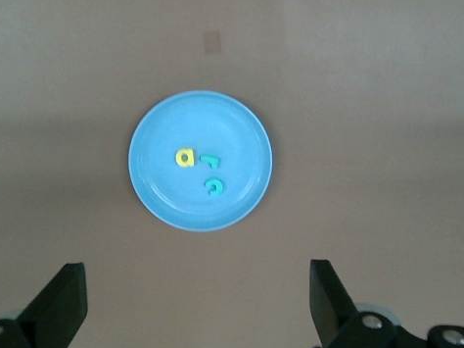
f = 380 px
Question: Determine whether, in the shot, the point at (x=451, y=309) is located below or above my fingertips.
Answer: Below

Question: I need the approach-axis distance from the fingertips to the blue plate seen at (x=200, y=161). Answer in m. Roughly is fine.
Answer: 0.38 meters

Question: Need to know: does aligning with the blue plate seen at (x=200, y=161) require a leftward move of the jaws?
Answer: Yep

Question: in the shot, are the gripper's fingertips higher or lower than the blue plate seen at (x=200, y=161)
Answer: Lower

